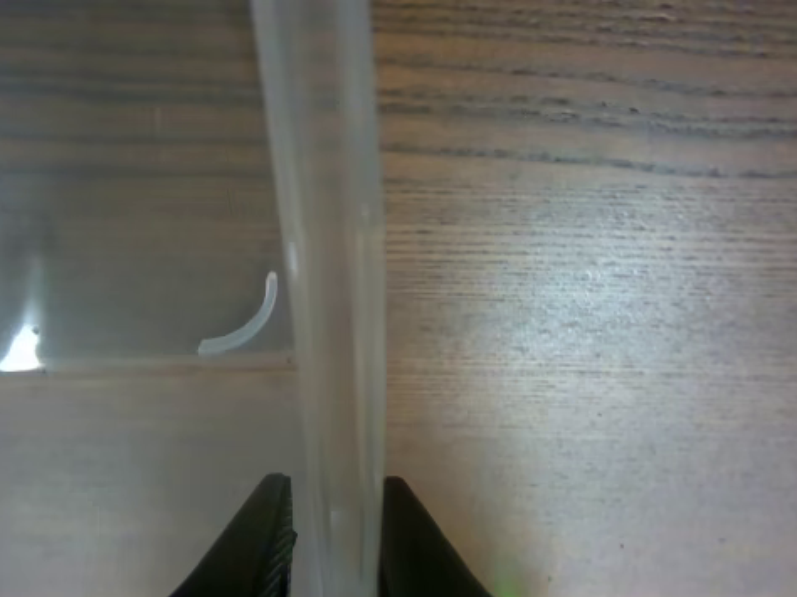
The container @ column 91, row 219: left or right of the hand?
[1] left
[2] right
1
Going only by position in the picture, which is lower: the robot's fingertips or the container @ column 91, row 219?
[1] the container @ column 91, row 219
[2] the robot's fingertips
2
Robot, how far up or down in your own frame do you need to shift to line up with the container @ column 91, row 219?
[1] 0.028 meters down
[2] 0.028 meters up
2
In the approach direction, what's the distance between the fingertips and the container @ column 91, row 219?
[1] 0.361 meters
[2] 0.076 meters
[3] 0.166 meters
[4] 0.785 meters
2
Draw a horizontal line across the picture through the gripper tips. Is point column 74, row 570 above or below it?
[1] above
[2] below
2
